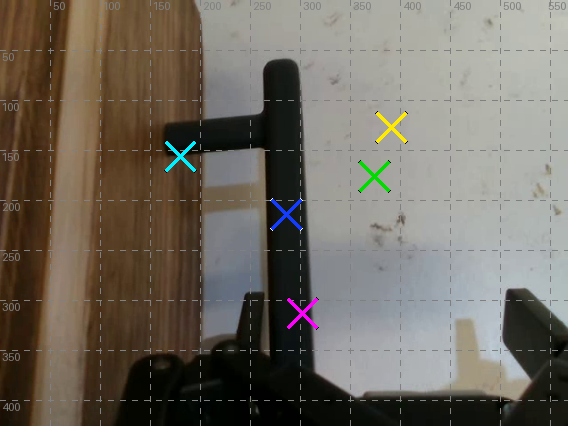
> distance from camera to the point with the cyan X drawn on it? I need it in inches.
9.3
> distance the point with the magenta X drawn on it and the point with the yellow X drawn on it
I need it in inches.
5.1
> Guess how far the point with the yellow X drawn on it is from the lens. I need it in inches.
10.8
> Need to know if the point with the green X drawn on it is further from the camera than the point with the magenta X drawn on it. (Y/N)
Y
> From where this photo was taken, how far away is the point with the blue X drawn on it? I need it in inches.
7.7
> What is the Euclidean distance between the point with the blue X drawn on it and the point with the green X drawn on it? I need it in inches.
3.5
